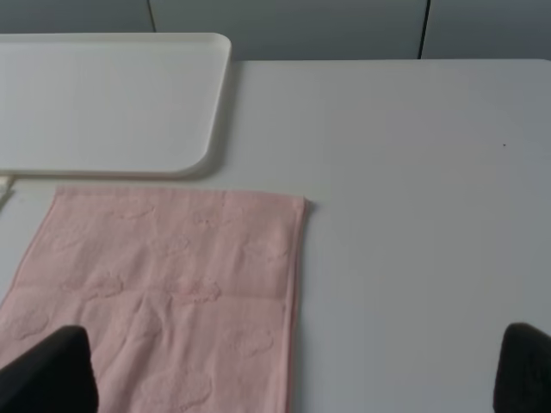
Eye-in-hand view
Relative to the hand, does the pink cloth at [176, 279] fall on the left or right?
I'd say left.
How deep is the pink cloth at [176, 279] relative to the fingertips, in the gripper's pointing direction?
0.276 meters more.
